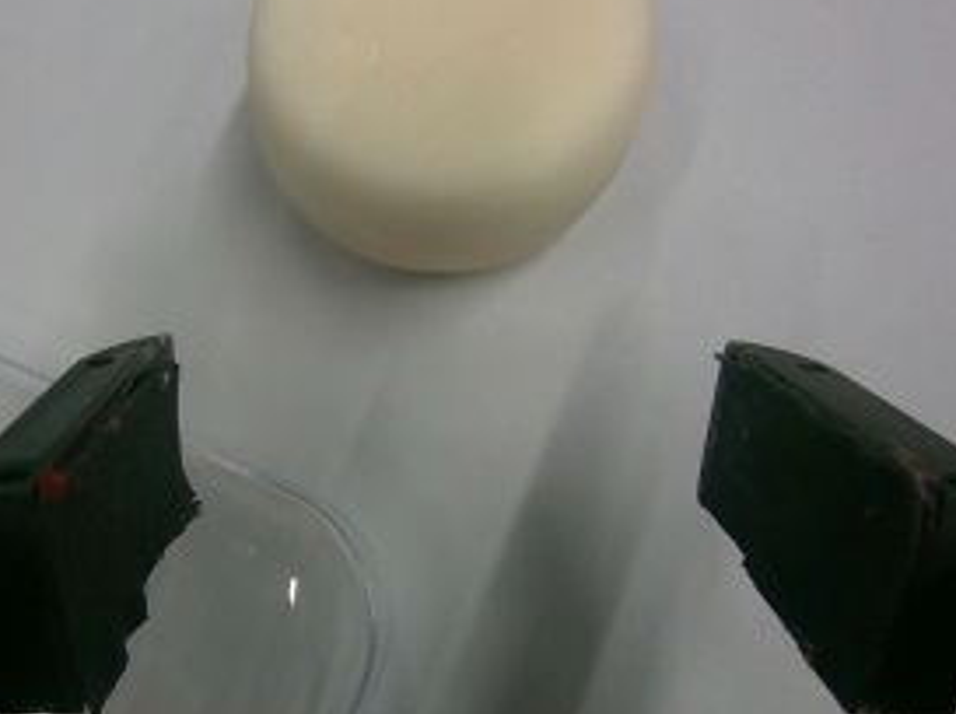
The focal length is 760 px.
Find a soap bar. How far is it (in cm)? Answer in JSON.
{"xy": [453, 57], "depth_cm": 11.2}
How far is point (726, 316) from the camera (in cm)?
13.3
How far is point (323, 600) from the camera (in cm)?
13.1
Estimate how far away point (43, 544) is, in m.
0.065
